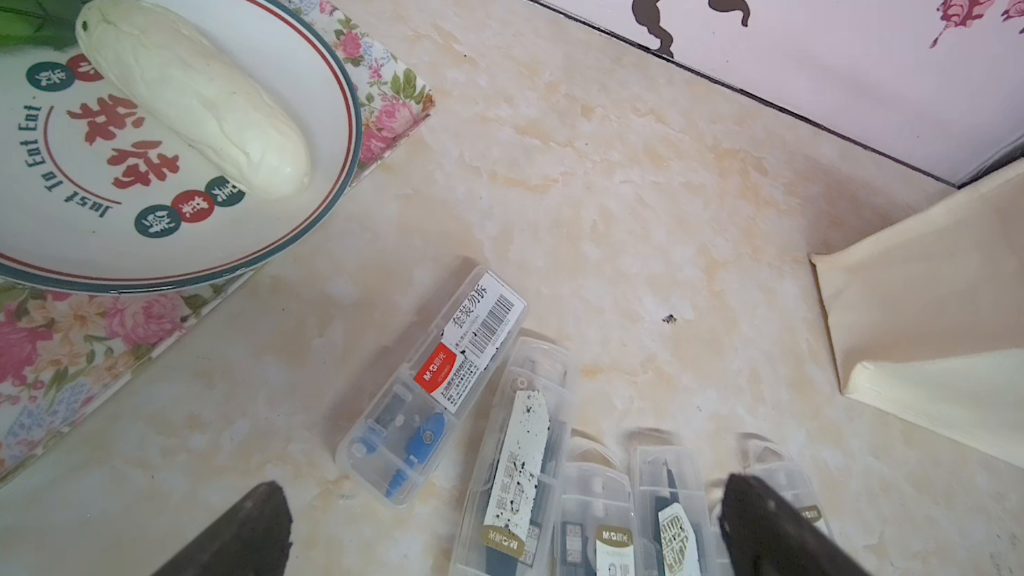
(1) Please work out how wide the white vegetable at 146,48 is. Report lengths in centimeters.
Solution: 4.2
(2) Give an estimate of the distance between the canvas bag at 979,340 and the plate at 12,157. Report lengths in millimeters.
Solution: 547
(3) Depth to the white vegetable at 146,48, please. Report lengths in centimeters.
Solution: 21.1
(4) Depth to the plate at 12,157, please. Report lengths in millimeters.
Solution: 210
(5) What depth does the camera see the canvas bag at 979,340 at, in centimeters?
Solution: 29.7
